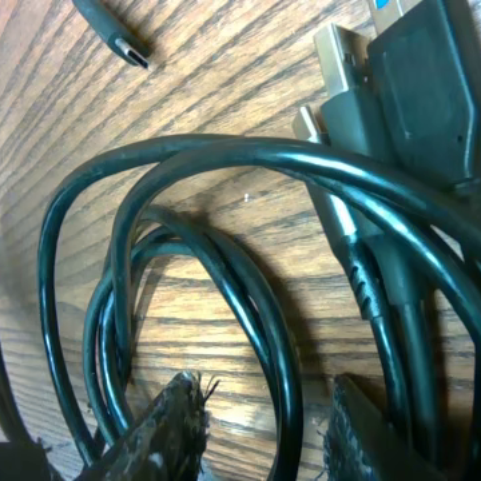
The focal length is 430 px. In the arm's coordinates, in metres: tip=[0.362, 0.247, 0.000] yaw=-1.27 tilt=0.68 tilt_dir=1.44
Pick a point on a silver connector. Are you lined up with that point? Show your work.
Silver connector: pixel (340, 44)
Going straight down, the gripper lands at: (279, 391)
Offset right in the image ≈ 0.012 m
Offset up in the image ≈ 0.072 m
Image right, in the arm's axes = (cos(yaw), sin(yaw)) = (cos(-1.27), sin(-1.27)) = (0.296, -0.955)
Image up, in the arm's axes = (-sin(yaw), cos(yaw)) = (0.955, 0.296)
Move = offset right × image right + offset up × image up = 0.012 × (0.296, -0.955) + 0.072 × (0.955, 0.296) = (0.072, 0.010) m
New position = tip + move = (0.362, 0.247) + (0.072, 0.010) = (0.434, 0.257) m
Length of the move = √(0.072² + 0.010²) = 0.073 m
Lined up (within 0.02 m)? 0.073 ≥ 0.02, so no
